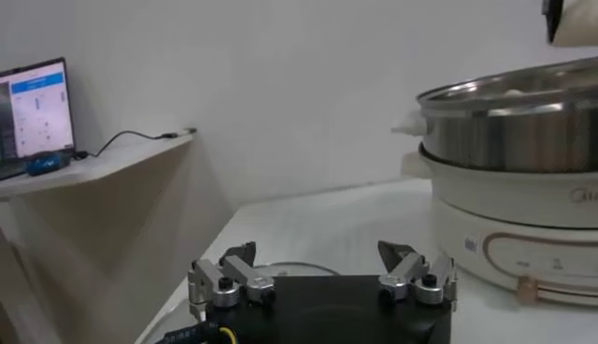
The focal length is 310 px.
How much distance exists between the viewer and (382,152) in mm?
740

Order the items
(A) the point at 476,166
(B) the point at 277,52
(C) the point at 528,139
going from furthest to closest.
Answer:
(B) the point at 277,52 > (A) the point at 476,166 > (C) the point at 528,139

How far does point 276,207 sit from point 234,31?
0.418 metres

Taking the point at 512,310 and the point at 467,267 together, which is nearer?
the point at 512,310

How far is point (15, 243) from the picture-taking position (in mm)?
961

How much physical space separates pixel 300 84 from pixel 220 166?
293mm

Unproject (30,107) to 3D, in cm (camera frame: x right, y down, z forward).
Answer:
(-67.5, -16.8, 75.5)

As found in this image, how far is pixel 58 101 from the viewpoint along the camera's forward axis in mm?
746

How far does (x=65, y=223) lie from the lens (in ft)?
2.995

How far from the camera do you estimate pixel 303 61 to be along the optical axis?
27.47 inches

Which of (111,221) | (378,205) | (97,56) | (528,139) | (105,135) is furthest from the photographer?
(111,221)

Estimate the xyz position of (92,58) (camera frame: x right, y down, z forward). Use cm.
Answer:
(-52.1, -28.8, 75.4)

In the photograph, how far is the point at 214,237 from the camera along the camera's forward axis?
34.12 inches

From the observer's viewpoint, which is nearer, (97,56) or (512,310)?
(512,310)

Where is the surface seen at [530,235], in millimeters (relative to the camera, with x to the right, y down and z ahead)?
(225, 59, 299)

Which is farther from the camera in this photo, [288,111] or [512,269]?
[288,111]

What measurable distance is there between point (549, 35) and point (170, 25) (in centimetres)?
71.7

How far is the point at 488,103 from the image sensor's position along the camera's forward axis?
0.289 m

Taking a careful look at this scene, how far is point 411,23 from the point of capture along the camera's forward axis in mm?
648

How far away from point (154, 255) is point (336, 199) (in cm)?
58.4

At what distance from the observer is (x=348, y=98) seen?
71.1 centimetres

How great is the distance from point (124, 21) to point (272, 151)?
0.463 m

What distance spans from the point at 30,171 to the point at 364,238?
1.952 feet
